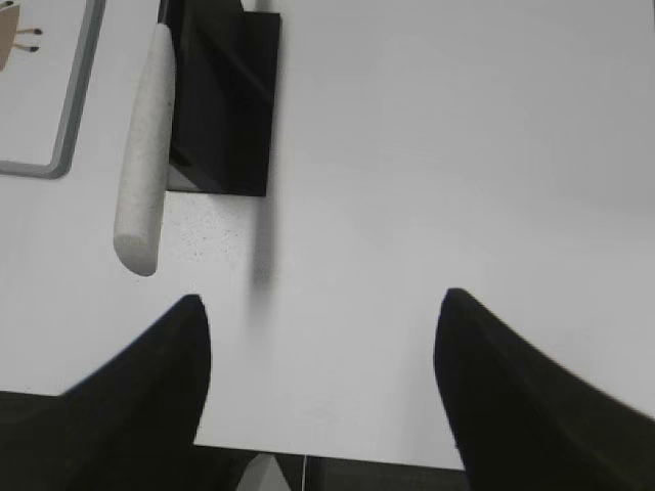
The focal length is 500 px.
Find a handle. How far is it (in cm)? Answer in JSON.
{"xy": [143, 180], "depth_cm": 24.4}
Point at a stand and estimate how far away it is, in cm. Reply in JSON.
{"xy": [230, 113], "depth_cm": 38.0}
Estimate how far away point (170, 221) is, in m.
0.39
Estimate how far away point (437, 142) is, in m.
0.40
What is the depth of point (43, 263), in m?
0.39
